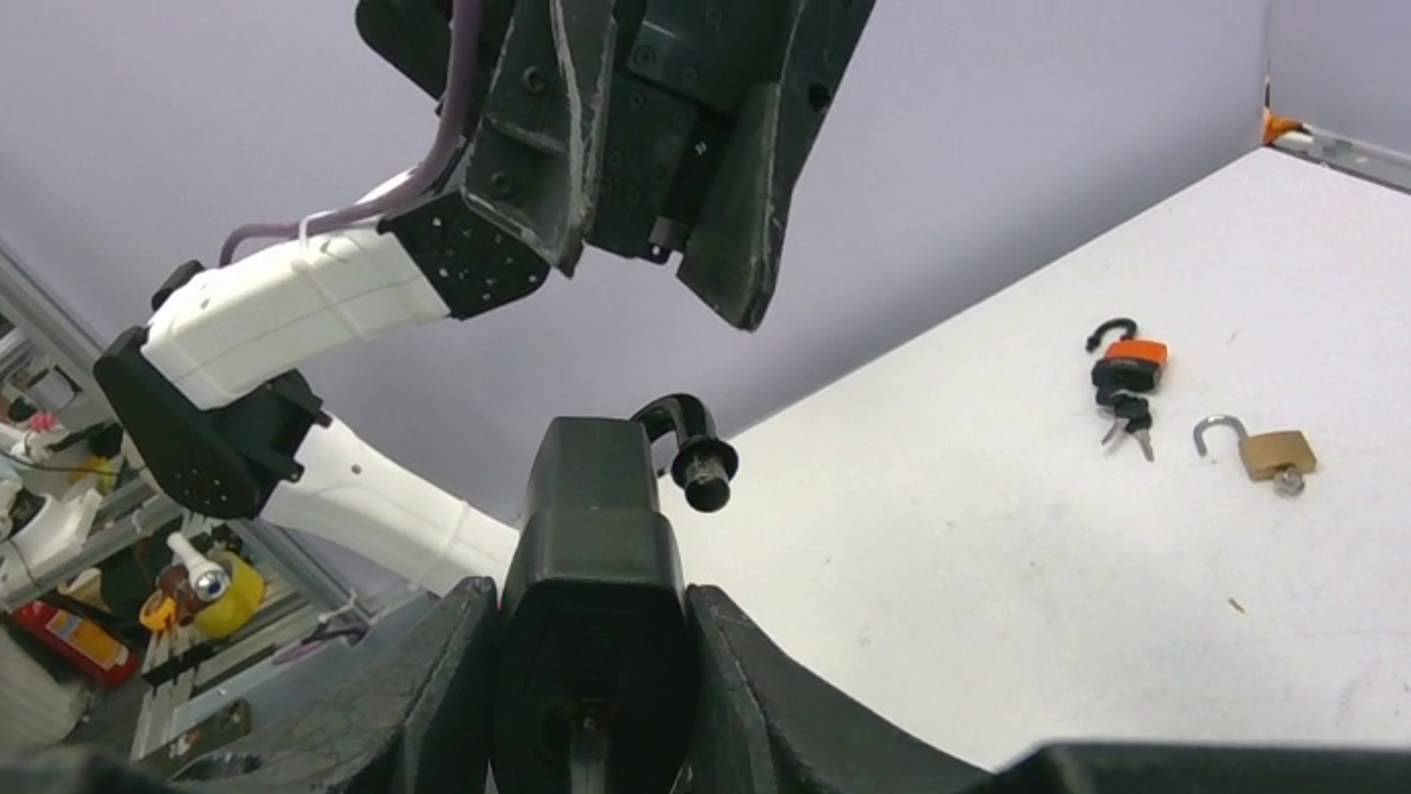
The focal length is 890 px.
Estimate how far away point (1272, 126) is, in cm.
85.2
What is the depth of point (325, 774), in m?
0.071
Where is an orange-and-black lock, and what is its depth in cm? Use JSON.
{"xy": [1129, 368], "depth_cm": 68.6}
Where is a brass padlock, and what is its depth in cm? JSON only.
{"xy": [1280, 460], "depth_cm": 59.1}
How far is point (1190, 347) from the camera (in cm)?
69.9
